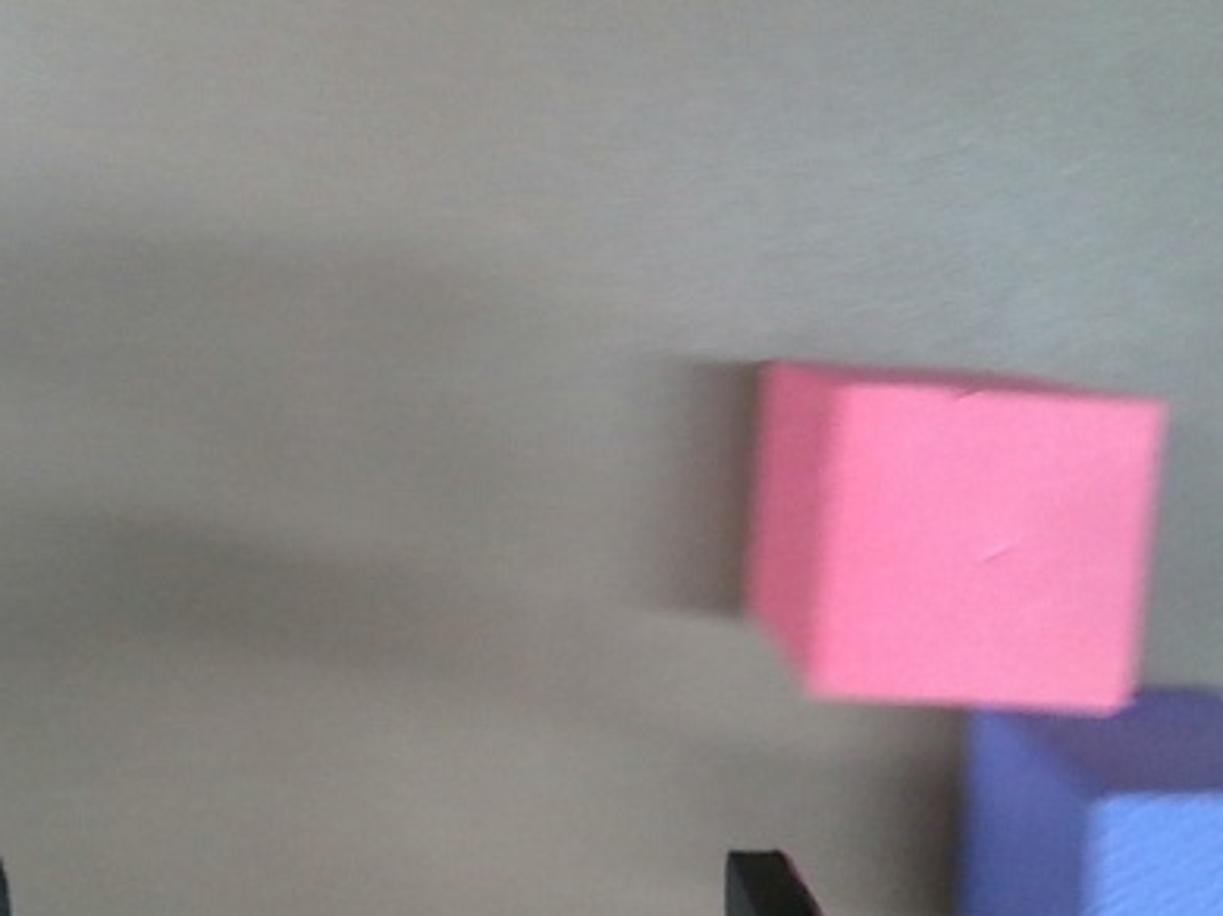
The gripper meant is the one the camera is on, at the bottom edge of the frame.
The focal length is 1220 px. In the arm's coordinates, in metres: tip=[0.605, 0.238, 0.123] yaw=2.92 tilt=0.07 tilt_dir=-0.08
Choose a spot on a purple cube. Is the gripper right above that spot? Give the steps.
Purple cube: at (1193, 883)
Going straight down, the gripper lands at: (435, 617)
Gap right in the image ≈ 0.154 m
Gap up in the image ≈ -0.041 m
Image right, in the arm's axes = (cos(yaw), sin(yaw)) = (cos(2.92), sin(2.92)) = (-0.976, 0.220)
Image up, in the arm's axes = (-sin(yaw), cos(yaw)) = (-0.220, -0.976)
Move = gap right × image right + gap up × image up = 0.154 × (-0.976, 0.220) + (-0.041) × (-0.220, -0.976) = (-0.141, 0.074) m
Goal = tip + move = (0.605, 0.238) + (-0.141, 0.074) = (0.464, 0.312) m
Length of the move = √((-0.141)² + 0.074²) = 0.159 m
Lined up (within 0.02 m)? 0.159 ≥ 0.02, so no
